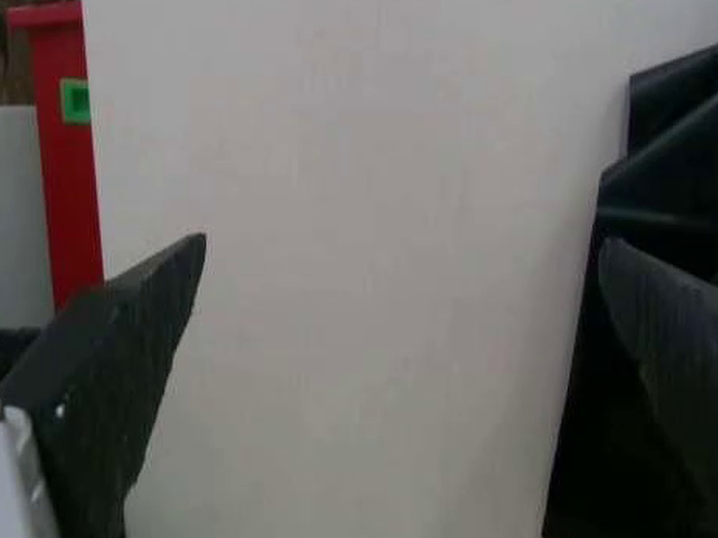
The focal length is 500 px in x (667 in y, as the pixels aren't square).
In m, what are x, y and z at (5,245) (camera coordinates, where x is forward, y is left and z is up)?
(0.676, 0.478, 0.024)

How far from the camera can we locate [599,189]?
395 mm

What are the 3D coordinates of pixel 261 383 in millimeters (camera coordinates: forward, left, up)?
(482, 93, -82)

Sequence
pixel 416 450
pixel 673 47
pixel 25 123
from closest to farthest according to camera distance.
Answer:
pixel 673 47, pixel 416 450, pixel 25 123

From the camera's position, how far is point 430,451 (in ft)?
1.554

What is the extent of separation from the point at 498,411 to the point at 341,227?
189 mm

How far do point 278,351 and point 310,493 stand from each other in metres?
0.114

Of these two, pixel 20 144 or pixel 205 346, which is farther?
pixel 20 144

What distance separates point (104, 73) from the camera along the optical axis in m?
0.442

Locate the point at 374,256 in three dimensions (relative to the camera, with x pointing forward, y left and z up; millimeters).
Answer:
(445, -14, 8)

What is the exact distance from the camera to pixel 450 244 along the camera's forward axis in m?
0.434

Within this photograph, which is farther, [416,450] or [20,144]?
[20,144]

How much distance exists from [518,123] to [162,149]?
31.0 centimetres

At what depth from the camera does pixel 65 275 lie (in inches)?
24.64

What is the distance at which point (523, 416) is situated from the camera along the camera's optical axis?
45.5 cm

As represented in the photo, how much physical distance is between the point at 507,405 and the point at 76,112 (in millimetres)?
537

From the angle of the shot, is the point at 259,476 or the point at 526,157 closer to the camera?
the point at 526,157

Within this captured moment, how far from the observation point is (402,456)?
478 mm

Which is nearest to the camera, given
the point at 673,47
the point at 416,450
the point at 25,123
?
the point at 673,47

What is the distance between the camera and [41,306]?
0.698 m

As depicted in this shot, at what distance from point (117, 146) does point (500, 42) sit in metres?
0.342

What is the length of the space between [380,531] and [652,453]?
247 millimetres

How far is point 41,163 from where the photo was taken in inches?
23.97
